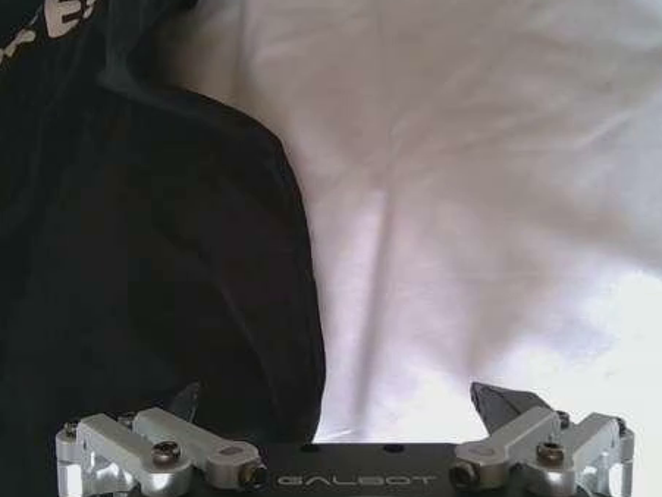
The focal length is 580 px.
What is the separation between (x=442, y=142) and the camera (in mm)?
265

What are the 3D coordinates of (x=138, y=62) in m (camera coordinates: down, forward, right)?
(-0.103, 0.315, -0.106)

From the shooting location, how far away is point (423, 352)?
24.7cm

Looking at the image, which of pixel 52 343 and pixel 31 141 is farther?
pixel 31 141

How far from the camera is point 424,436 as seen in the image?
23.9 cm

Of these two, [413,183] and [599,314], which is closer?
[599,314]

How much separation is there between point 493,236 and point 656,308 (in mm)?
64

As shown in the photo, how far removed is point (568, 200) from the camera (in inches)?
9.00

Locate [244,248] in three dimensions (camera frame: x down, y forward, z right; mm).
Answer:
(0, 283, -43)

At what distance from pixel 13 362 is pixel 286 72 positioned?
0.242 meters

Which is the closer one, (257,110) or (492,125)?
(492,125)

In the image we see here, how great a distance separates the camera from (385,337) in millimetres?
255

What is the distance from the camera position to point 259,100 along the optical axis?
0.324m

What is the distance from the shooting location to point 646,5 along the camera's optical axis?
23.6 cm

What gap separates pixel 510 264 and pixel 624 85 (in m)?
0.083

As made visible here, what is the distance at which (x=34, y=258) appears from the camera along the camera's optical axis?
0.376 m

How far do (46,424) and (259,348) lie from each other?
6.00 inches
